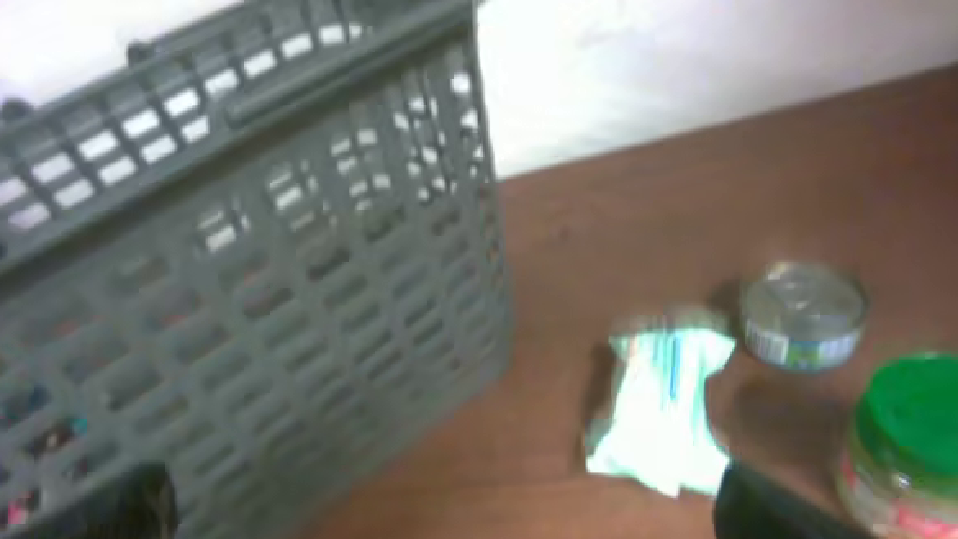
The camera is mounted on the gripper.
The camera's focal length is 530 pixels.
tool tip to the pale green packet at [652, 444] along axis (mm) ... 175
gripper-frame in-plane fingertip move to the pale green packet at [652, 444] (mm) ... right: 118, down: 139
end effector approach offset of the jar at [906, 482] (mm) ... 107
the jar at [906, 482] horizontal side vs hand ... right
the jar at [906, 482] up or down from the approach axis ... down
